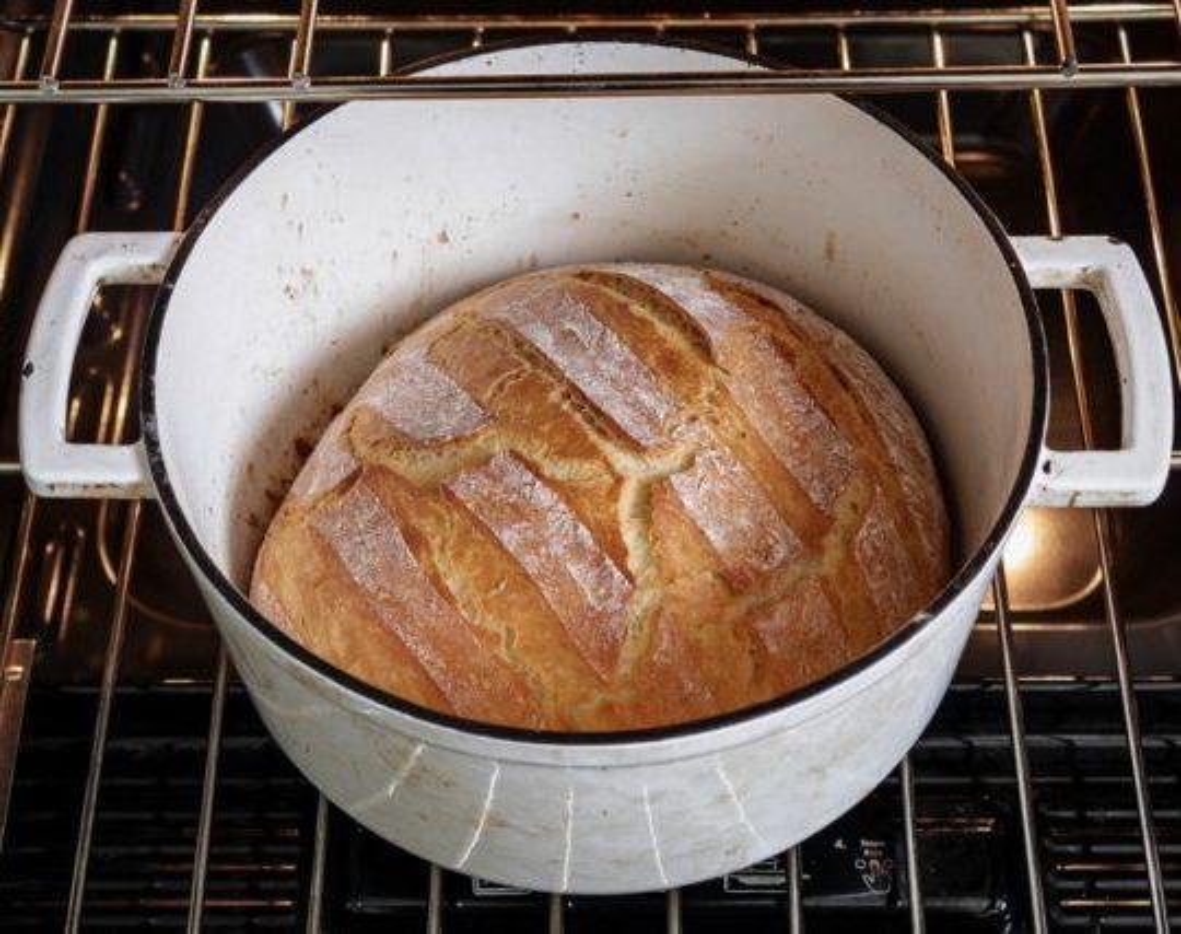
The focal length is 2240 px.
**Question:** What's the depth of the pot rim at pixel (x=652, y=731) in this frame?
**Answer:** 563 millimetres

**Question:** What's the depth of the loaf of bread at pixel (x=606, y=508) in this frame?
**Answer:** 665 millimetres

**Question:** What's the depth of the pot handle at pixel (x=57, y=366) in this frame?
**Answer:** 640 millimetres

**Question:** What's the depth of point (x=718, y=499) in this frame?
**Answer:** 669 millimetres

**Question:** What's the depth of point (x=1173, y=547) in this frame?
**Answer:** 791 millimetres

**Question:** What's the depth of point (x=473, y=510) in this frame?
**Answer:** 669 millimetres

